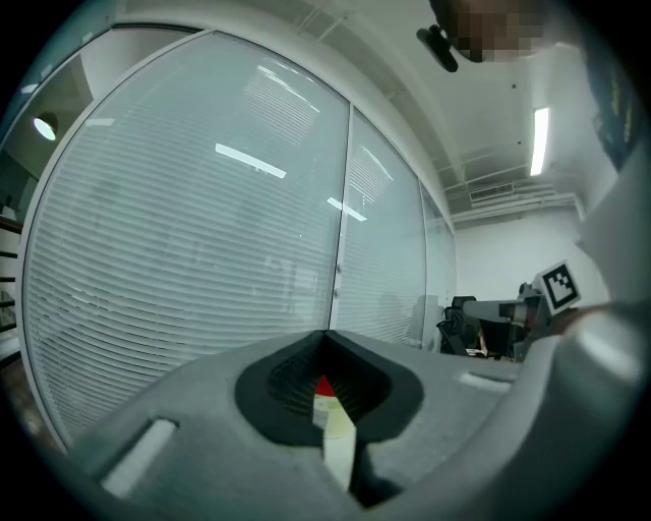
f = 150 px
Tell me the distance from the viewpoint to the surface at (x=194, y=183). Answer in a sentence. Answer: The z-distance from the camera to the surface at (x=194, y=183) is 32cm.
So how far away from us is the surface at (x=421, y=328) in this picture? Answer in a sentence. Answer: The depth of the surface at (x=421, y=328) is 114cm.
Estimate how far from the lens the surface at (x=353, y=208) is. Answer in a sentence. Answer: The distance from the camera to the surface at (x=353, y=208) is 68cm.
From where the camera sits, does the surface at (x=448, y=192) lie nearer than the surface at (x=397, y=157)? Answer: Nope.
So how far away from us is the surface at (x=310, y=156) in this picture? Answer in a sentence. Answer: In this image, the depth of the surface at (x=310, y=156) is roughly 57cm.
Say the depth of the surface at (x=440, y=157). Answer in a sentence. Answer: The distance between the lens and the surface at (x=440, y=157) is 210cm.
